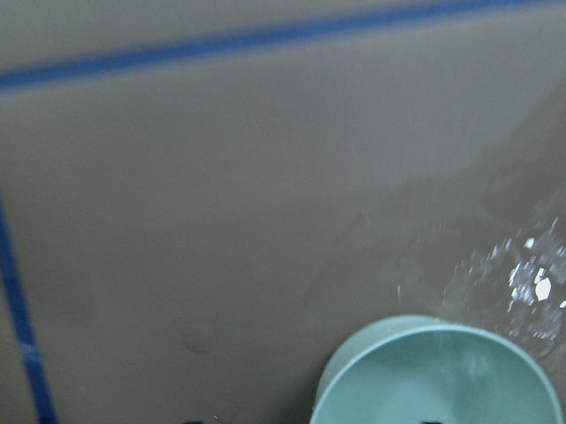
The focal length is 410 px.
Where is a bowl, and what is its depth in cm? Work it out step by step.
Position in the image: (438, 375)
Opposite edges: (324, 369), (542, 369)
Apparent size = 542 − 324 = 218 px
Real size ≈ 10.8 cm
Distance = focal length × real size ÷ apparent size = 410 × 10.8 ÷ 218 = 20.3 cm
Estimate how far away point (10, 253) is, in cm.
20.3
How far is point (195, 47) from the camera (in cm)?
19.8
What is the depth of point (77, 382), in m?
0.211
